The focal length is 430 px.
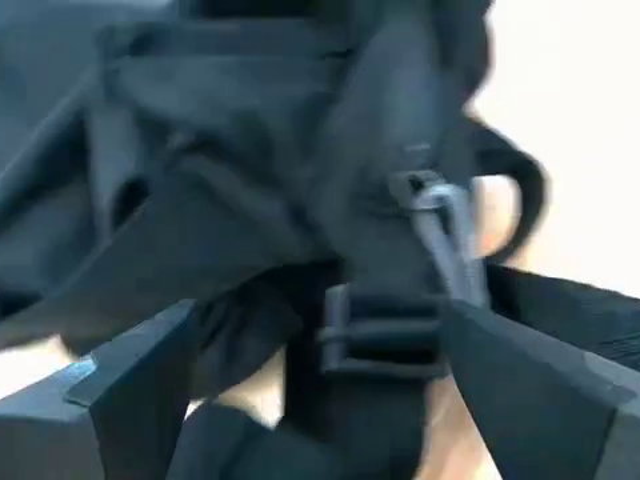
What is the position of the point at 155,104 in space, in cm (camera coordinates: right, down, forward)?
(-5.4, -4.4, 13.6)

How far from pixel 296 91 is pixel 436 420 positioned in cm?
13.0

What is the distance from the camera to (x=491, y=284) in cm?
14.1

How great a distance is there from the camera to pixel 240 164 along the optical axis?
5.41 inches

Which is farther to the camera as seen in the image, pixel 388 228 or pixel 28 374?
pixel 28 374

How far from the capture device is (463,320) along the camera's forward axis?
0.318 feet

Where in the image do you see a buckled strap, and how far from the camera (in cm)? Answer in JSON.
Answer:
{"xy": [380, 339], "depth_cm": 12.6}

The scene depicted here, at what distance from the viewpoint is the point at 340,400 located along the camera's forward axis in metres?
0.136

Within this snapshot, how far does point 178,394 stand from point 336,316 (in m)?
0.055

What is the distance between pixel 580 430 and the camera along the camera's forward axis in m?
0.066

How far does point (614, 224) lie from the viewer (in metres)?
0.186

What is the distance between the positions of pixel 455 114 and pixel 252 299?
3.86 inches

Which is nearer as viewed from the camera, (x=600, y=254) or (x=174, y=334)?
(x=174, y=334)

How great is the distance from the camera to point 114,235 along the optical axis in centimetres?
13.9

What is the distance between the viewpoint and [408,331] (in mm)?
125

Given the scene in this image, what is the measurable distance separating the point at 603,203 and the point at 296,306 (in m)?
0.137

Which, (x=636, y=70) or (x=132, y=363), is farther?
(x=636, y=70)

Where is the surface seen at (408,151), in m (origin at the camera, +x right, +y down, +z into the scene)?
(0.024, -0.024, 0.121)
